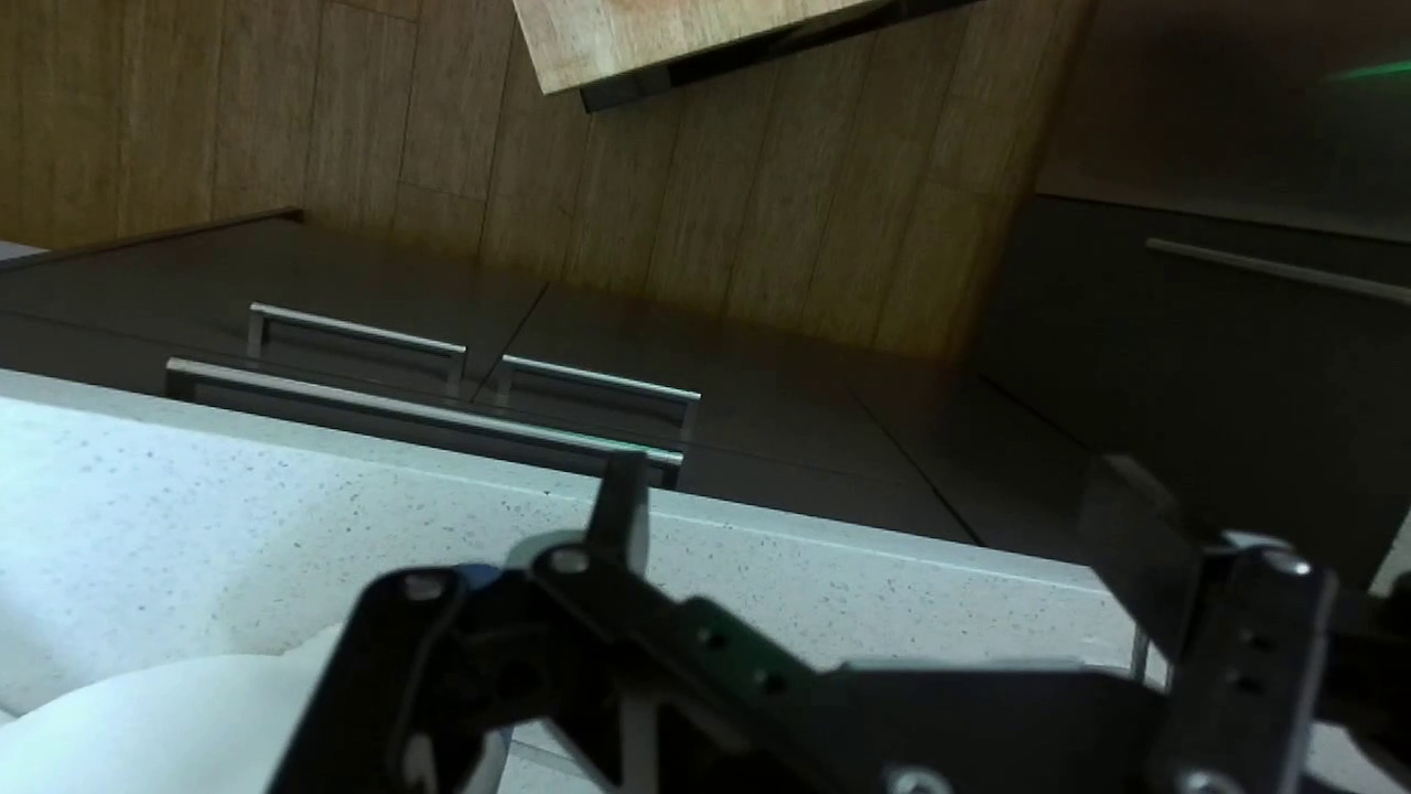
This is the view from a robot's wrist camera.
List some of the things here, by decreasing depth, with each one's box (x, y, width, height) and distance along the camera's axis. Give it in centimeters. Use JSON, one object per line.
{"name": "dark kitchen drawer", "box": [504, 286, 411, 195], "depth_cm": 87.3}
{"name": "dark kitchen drawer", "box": [849, 356, 240, 208], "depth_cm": 76.6}
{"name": "dark kitchen drawer", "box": [0, 218, 543, 180], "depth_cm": 76.3}
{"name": "dark kitchen drawer", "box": [976, 198, 435, 385], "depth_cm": 70.6}
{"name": "dark cabinet", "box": [0, 218, 969, 323], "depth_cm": 67.3}
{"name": "dark kitchen drawer", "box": [678, 448, 295, 96], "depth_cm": 62.5}
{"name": "dark kitchen drawer", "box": [0, 312, 200, 84], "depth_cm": 55.6}

